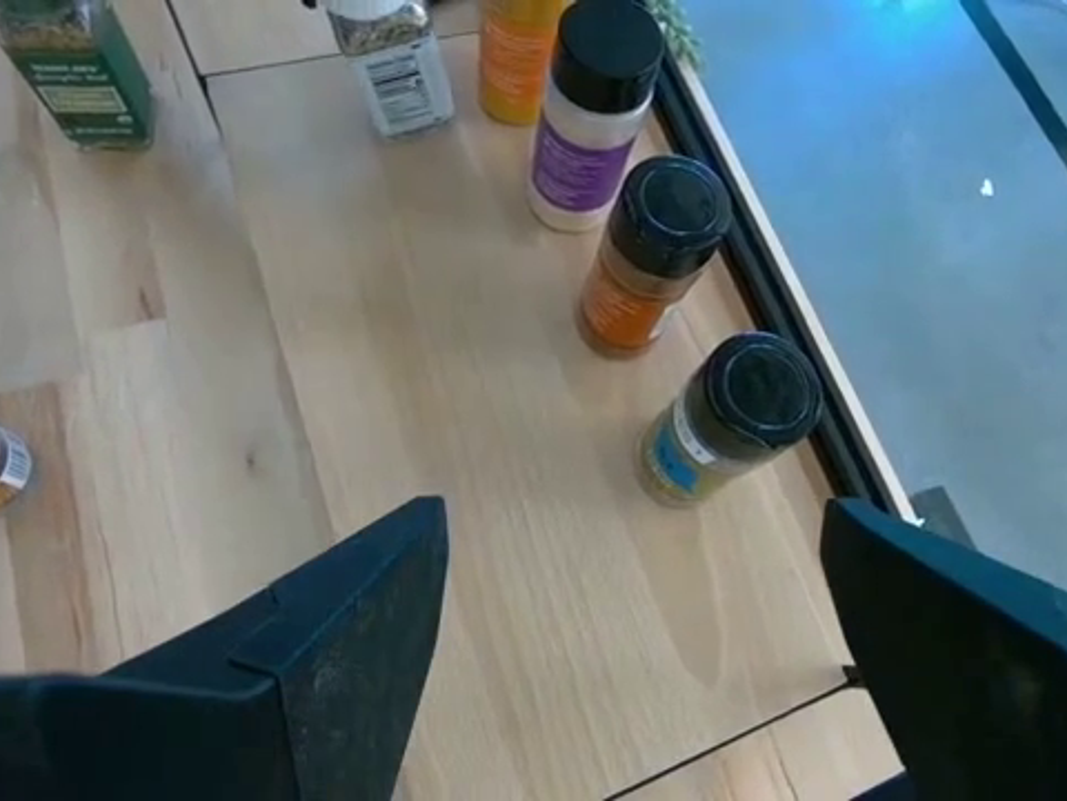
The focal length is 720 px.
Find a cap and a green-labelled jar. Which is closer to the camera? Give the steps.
Cap: at (610, 47), depth ~ 28.7 cm
Green-labelled jar: at (61, 36), depth ~ 33.4 cm
Depths: 28.7 < 33.4
Closer to the camera: cap
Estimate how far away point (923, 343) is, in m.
1.40
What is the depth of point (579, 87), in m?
0.29
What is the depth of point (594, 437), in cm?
34.9
